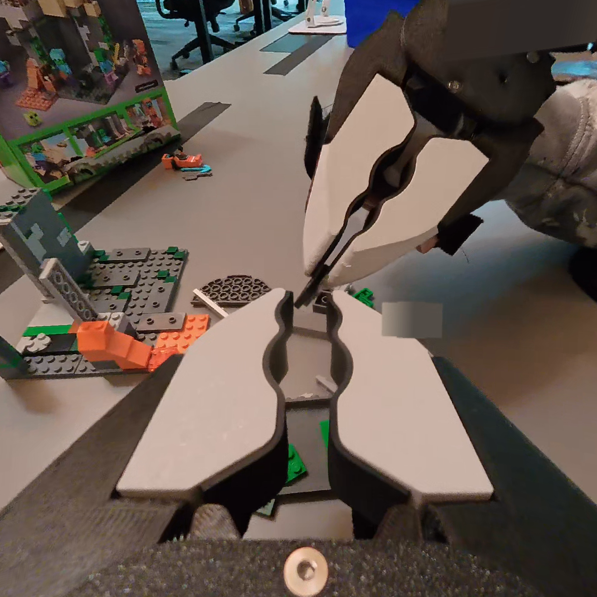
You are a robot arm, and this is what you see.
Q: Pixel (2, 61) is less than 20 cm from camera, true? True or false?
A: False.
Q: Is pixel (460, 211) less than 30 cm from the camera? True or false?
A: True.
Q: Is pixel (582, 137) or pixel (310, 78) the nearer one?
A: Pixel (582, 137).
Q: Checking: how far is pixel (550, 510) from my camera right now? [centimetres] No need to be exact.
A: 6 cm.
